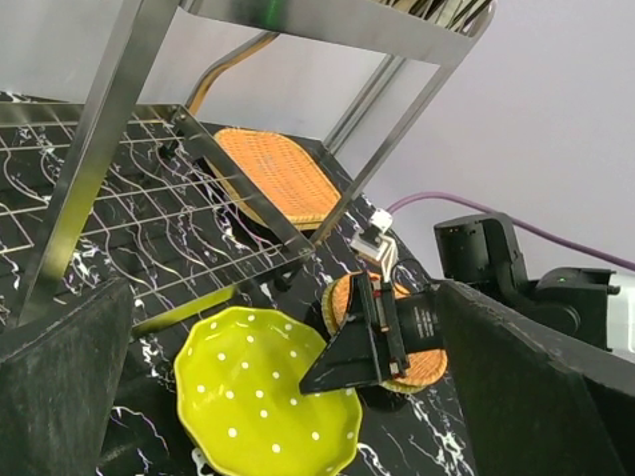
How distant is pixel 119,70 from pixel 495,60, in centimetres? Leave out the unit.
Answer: 79.7
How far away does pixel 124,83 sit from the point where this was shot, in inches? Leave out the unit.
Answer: 8.7
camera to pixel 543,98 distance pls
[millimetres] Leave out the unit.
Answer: 830
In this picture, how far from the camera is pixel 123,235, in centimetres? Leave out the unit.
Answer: 57.8
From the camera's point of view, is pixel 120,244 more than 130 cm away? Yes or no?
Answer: No.
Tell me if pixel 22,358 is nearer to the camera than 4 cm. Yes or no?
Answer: No.
